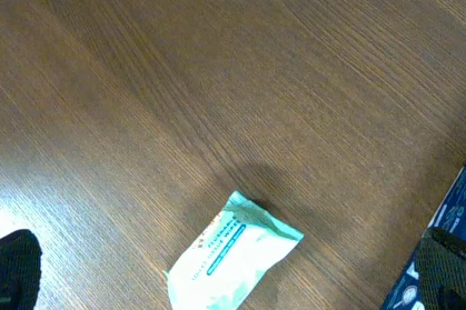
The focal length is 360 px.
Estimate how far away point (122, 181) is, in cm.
35.8
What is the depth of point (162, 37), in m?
0.39
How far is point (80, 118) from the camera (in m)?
0.38
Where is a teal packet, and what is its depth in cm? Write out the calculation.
Position in the image: (245, 241)
Edges: (195, 240), (252, 287)
Size in pixels = √((252 - 195)² + (287 - 240)²) = 74 px
True size ≈ 6.2 cm
Depth = focal length · true size / size in pixels = 360 · 6.2 / 74 = 30.2 cm
